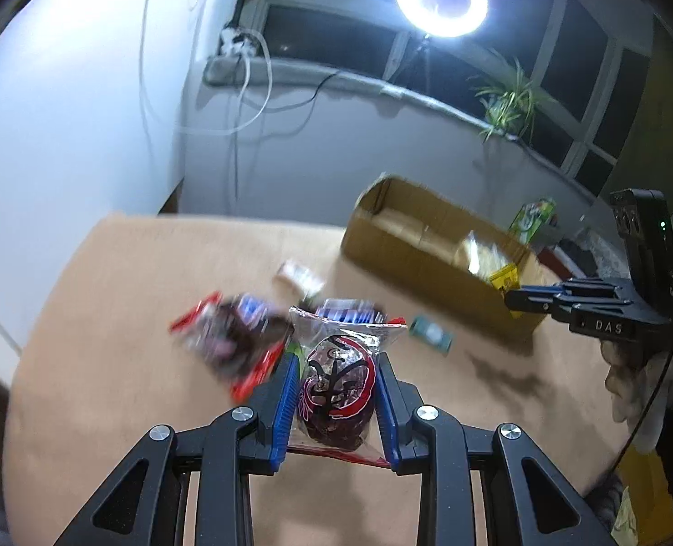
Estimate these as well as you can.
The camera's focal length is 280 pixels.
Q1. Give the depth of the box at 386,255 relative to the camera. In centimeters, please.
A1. 29.4 cm.

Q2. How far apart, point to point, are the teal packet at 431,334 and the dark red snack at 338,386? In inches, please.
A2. 7.7 in.

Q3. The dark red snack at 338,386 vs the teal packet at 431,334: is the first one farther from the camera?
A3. No.

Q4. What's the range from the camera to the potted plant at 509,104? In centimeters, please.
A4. 57.2 cm.

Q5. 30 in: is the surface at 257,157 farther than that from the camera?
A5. No.

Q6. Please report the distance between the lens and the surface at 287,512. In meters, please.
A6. 0.124 m.

